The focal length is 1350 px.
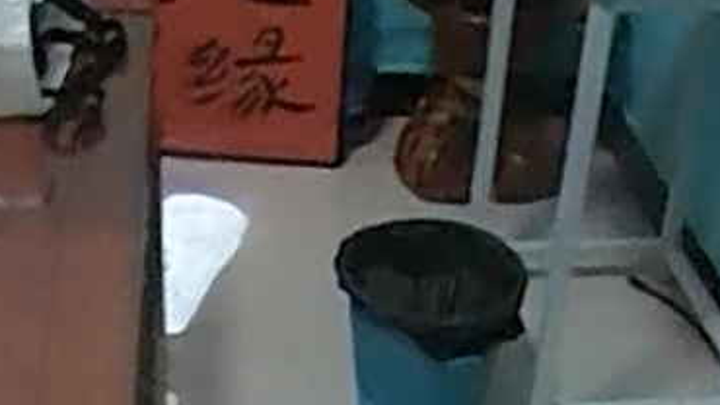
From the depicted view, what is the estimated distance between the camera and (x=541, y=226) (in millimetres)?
2126

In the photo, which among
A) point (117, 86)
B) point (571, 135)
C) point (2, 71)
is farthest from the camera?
point (571, 135)

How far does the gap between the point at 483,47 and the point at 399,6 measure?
20.2 cm

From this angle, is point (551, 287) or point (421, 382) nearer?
point (421, 382)

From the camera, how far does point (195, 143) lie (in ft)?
7.871

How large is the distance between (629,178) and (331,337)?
0.680 m

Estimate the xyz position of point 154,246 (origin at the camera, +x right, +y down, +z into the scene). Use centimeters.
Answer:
(-32.6, 7.0, 215.0)

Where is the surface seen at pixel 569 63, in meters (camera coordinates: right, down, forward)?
(0.309, -0.205, 1.994)

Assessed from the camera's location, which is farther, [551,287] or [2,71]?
[551,287]

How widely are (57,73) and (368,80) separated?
2.690 ft

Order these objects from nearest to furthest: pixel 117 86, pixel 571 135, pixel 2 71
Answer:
pixel 2 71, pixel 117 86, pixel 571 135

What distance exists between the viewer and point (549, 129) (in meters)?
2.149

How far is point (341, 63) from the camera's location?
235.7 centimetres

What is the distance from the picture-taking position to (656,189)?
2.298 metres

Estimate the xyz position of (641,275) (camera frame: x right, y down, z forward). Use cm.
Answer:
(44.2, 11.5, 210.4)

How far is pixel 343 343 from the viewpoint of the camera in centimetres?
196.7

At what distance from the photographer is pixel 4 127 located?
153.8 cm

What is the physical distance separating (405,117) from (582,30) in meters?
0.543

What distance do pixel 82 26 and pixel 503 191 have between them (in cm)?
88.9

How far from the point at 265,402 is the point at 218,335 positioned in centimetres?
13.5

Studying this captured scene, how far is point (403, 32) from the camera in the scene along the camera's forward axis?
231.2 cm

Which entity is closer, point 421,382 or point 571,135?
point 421,382

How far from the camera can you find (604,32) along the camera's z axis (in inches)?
73.39
